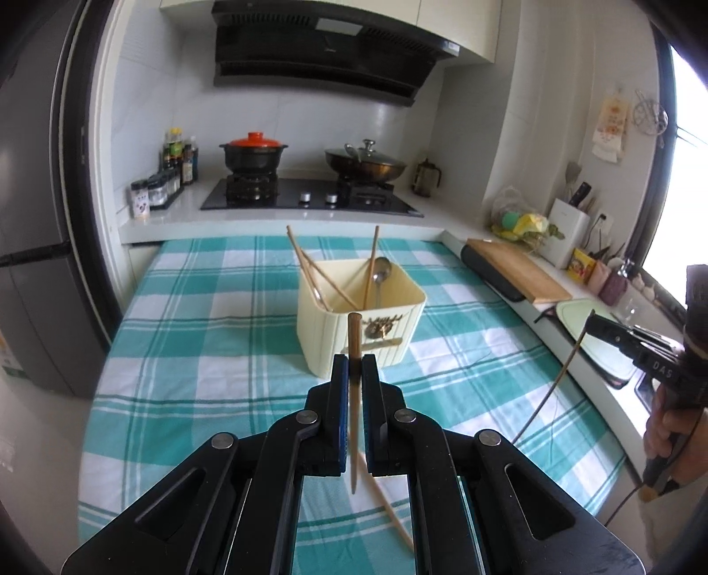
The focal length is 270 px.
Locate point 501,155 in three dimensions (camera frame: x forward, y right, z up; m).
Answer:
(0.860, 0.589, 0.541)

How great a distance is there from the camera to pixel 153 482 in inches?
7.64

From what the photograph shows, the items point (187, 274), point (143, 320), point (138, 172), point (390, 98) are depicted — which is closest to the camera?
point (143, 320)

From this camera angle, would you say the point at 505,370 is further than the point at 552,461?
Yes

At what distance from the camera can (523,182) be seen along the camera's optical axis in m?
0.921

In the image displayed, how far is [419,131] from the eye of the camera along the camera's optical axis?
1202mm

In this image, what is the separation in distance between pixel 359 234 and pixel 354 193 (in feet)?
0.839

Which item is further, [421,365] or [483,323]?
[483,323]

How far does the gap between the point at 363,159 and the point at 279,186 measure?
353 mm

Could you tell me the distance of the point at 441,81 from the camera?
3.441ft

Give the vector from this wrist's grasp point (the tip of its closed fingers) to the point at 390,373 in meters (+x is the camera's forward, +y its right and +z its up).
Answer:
(0.286, 0.061, -0.092)

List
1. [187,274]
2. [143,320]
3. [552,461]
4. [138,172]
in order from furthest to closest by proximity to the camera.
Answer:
[138,172] > [187,274] > [143,320] > [552,461]

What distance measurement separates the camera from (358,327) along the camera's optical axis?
142 millimetres

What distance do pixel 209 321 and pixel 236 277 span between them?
5.88 inches

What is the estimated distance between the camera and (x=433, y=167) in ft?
3.892

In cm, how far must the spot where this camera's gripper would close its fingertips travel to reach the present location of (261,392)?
27.1

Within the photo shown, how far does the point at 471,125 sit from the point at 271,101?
2.886 feet

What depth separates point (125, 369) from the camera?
11.96 inches

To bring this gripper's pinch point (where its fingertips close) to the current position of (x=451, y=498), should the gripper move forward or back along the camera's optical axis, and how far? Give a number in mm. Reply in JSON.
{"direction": "back", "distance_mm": 90}

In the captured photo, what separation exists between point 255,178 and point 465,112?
95.1cm

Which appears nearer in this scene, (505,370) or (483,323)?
(505,370)

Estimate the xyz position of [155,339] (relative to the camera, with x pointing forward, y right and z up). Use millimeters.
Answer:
(371, -332, -79)

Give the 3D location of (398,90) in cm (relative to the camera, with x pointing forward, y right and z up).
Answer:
(96.8, 21.0, 91.1)

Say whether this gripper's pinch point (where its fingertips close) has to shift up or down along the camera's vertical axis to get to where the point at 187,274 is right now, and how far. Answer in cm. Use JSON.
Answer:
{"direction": "up", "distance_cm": 7.7}

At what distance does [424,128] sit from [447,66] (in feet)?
1.315

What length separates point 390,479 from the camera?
270 mm

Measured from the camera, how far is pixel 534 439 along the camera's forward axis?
0.321 m
